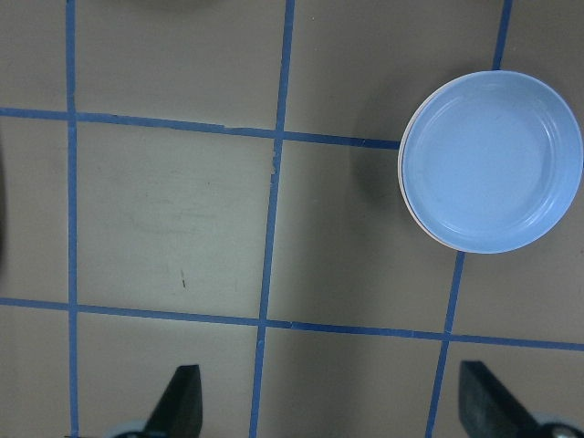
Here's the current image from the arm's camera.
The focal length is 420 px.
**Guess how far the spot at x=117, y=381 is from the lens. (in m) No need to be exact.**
0.56

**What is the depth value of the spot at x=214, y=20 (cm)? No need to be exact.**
47

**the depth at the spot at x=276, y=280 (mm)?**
534

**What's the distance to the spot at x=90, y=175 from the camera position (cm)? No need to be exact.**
51

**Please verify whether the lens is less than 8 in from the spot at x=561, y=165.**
no

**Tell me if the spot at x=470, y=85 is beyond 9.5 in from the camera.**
yes

